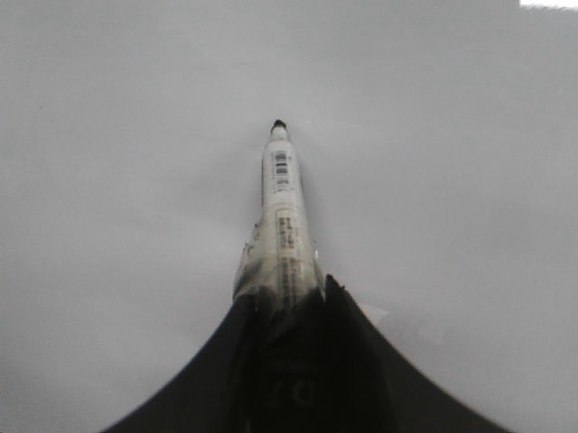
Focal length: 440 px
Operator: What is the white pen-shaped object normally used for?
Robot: Writing or drawing.
Operator: From where this photo was taken, how far away is point (181, 28)?
Robot: 20.0 cm
Operator: Which is at less depth: the marker near (281, 216) or point (514, 419)?
Robot: The marker near (281, 216)
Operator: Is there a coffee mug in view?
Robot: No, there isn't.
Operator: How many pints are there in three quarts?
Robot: There are six pints in three quarts.
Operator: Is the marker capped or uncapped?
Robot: Uncapped.
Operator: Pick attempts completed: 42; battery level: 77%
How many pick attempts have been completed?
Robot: 42 pick attempts have been completed.
Operator: Estimate depth: point (181, 280).
Robot: 24.1 cm
